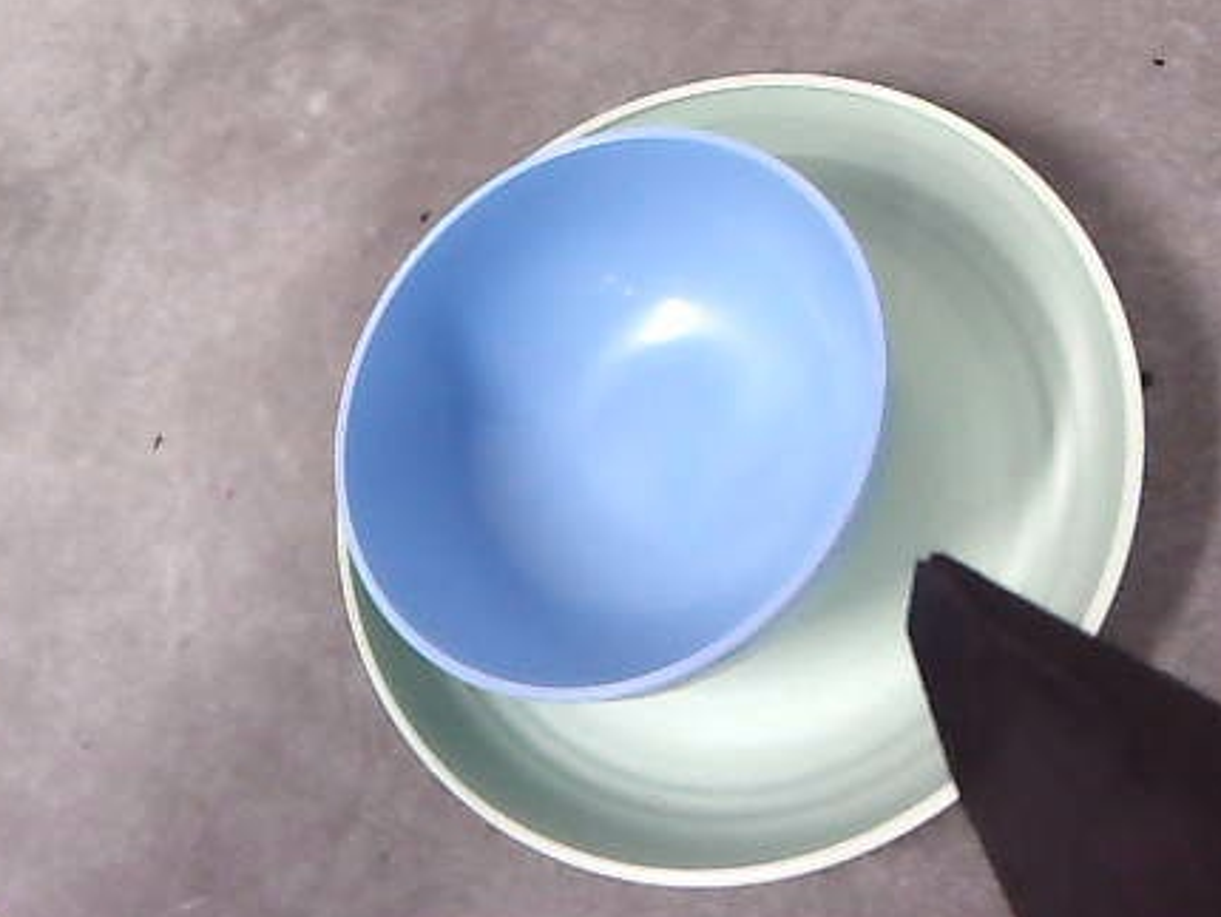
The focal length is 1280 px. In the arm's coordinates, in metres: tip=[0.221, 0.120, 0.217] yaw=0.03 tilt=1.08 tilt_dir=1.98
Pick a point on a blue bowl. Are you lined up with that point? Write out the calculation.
Blue bowl: at (614, 410)
Where the gripper would land if lowered straight down: (983, 895)
Error right in the image ~ -0.065 m
Error up in the image ~ 0.122 m
Image right, in the arm's axes = (cos(yaw), sin(yaw)) = (cos(0.03), sin(0.03)) = (1.000, 0.030)
Image up, in the arm's axes = (-sin(yaw), cos(yaw)) = (-0.030, 1.000)
Move = error right * image right + error up * image up = -0.065 * (1.000, 0.030) + 0.122 * (-0.030, 1.000) = (-0.069, 0.120) m
Target = tip + move = (0.221, 0.120) + (-0.069, 0.120) = (0.152, 0.240) m
Distance to move = sqrt((-0.069)**2 + 0.120**2) = 0.138 m
Lined up (within 0.02 m)? 0.138 >= 0.02, so no
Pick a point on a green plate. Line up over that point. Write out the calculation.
Green plate: at (1000, 381)
Where the gripper would land if lowered straight down: (983, 895)
Error right in the image ~ 0.029 m
Error up in the image ~ 0.106 m
Image right, in the arm's axes = (cos(yaw), sin(yaw)) = (cos(0.03), sin(0.03)) = (1.000, 0.030)
Image up, in the arm's axes = (-sin(yaw), cos(yaw)) = (-0.030, 1.000)
Move = error right * image right + error up * image up = 0.029 * (1.000, 0.030) + 0.106 * (-0.030, 1.000) = (0.026, 0.107) m
Target = tip + move = (0.221, 0.120) + (0.026, 0.107) = (0.247, 0.227) m
Distance to move = sqrt(0.026**2 + 0.107**2) = 0.110 m
Lined up already (within 0.02 m)? 0.110 >= 0.02, so no
